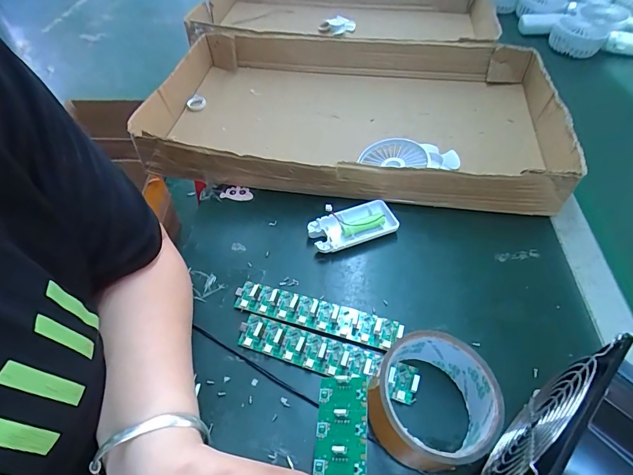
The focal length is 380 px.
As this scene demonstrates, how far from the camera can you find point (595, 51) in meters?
0.710

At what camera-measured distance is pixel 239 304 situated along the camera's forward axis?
0.371m

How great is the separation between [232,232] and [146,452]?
0.261 meters

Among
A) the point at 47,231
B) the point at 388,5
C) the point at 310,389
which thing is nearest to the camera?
the point at 47,231

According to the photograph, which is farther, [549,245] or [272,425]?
[549,245]

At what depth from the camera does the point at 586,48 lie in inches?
27.31

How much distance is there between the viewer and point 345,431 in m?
0.223

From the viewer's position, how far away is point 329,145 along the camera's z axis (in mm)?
585

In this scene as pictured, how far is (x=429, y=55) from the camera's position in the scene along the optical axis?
0.600 metres

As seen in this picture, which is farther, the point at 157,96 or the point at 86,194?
the point at 157,96

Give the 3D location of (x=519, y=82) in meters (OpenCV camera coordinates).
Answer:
(0.322, -0.246, 0.609)

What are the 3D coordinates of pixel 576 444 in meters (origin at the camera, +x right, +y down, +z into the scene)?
(0.128, 0.102, 0.189)

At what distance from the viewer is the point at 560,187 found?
0.413m

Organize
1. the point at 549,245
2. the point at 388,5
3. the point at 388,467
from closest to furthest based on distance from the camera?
the point at 388,467 < the point at 549,245 < the point at 388,5

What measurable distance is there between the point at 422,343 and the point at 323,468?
0.128 m

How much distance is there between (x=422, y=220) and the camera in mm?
448

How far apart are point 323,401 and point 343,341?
110mm

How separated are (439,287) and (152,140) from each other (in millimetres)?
366

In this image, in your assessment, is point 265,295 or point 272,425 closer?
point 272,425

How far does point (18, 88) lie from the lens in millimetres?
196

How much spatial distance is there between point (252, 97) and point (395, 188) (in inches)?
11.47

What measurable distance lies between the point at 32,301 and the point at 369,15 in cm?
80.4

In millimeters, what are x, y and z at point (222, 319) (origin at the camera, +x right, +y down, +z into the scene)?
(-89, 78, 366)
